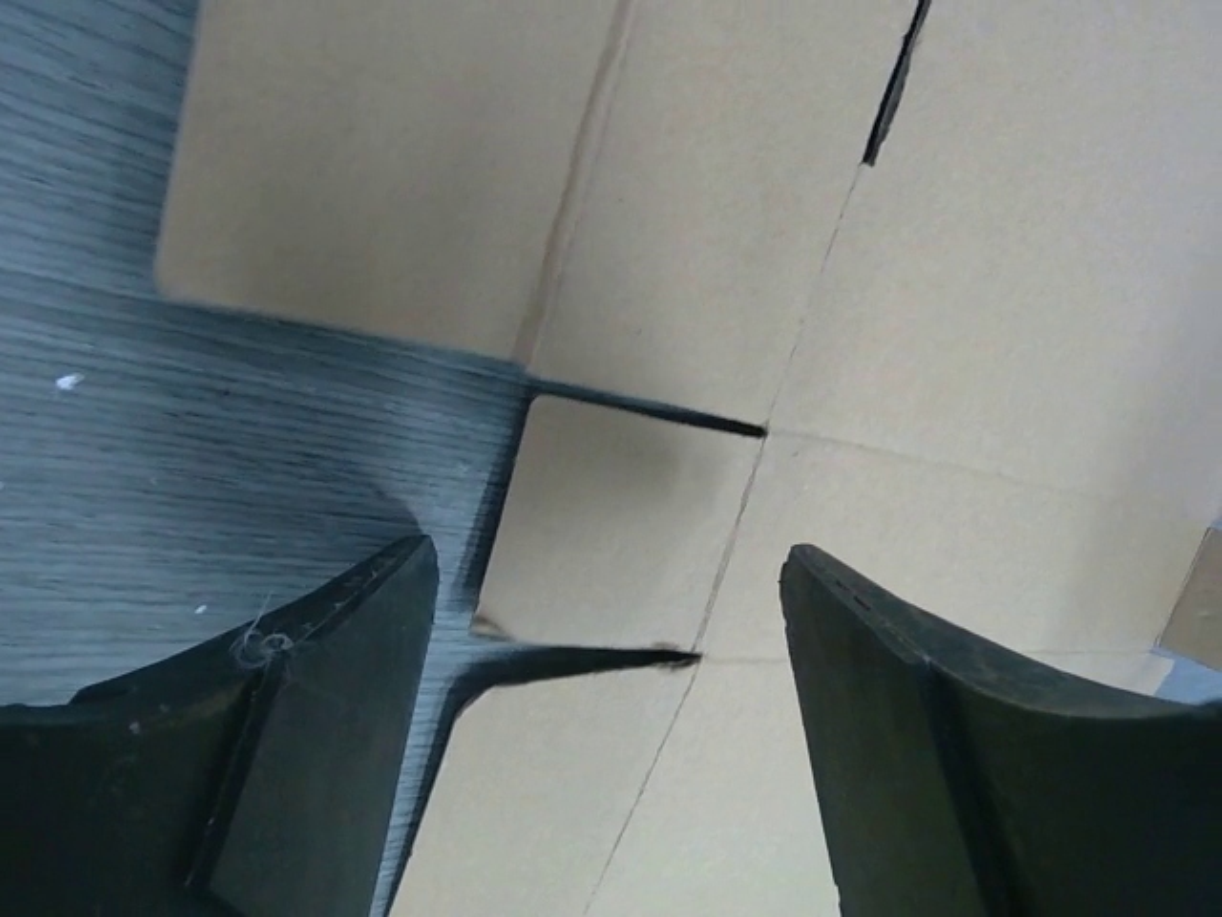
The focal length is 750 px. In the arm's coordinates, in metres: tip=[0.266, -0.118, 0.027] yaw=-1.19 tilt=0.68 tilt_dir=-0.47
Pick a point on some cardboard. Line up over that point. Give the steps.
Cardboard: at (625, 501)
Going straight down, the gripper lands at: (567, 516)
Offset right in the image ~ 0.015 m
Offset up in the image ~ -0.001 m
Image right, in the arm's axes = (cos(yaw), sin(yaw)) = (cos(-1.19), sin(-1.19)) = (0.372, -0.928)
Image up, in the arm's axes = (-sin(yaw), cos(yaw)) = (0.928, 0.372)
Move = offset right * image right + offset up * image up = 0.015 * (0.372, -0.928) + (-0.001) * (0.928, 0.372) = (0.005, -0.014) m
Target = tip + move = (0.266, -0.118) + (0.005, -0.014) = (0.271, -0.132) m
Length of the move = sqrt(0.005**2 + (-0.014)**2) = 0.015 m
Lined up already (within 0.02 m)? 0.015 < 0.02, so yes
